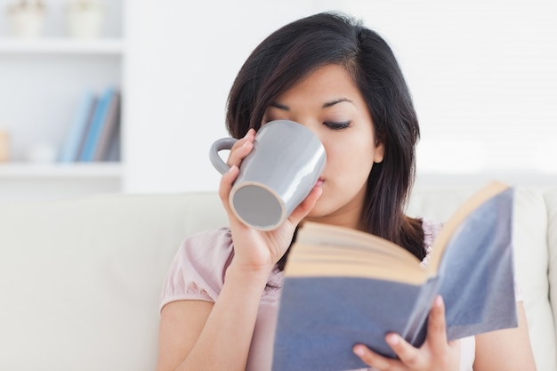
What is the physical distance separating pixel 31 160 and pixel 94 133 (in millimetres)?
287

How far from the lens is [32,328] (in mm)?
1496

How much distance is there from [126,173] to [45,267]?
1.80 metres

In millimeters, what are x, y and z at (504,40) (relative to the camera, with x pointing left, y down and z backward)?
(-952, -612, -3428)

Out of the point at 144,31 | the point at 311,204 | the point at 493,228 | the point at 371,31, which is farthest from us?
the point at 144,31

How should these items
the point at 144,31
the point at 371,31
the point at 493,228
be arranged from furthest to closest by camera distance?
the point at 144,31 → the point at 371,31 → the point at 493,228

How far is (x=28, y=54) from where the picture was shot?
11.3 ft

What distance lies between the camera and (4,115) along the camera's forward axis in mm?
3455

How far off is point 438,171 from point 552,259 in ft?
5.97

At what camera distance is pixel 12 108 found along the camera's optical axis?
3457 millimetres

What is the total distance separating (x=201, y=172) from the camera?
3467mm

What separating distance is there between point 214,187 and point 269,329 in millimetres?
2077

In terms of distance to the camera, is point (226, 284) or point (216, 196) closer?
point (226, 284)

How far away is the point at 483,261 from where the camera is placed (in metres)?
0.96

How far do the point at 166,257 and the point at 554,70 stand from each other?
7.84 feet

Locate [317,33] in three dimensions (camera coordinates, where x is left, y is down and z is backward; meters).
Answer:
(-0.07, -0.26, -1.41)

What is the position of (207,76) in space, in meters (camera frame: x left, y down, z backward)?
(0.30, -0.46, -3.47)

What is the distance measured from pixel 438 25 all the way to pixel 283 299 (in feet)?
9.07

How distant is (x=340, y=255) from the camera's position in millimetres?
869

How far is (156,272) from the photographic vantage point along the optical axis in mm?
1571

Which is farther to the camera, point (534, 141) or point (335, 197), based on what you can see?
point (534, 141)

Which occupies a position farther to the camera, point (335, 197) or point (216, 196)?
point (216, 196)

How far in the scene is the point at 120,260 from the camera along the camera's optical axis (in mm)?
1566
